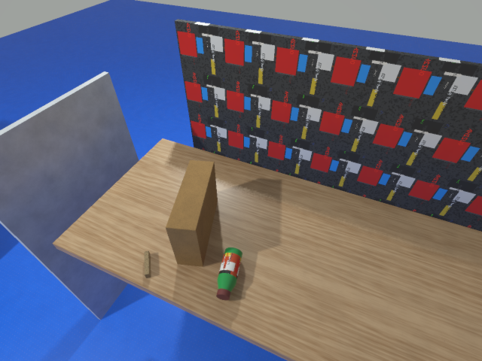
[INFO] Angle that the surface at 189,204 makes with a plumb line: 90 degrees
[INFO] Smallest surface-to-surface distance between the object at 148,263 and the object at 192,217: 0.065 metres
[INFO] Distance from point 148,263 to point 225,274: 0.194 metres
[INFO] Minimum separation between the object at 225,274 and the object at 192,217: 0.047 metres
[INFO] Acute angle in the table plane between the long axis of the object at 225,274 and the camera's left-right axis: 79 degrees
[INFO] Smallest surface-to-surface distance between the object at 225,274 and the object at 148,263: 0.162 metres
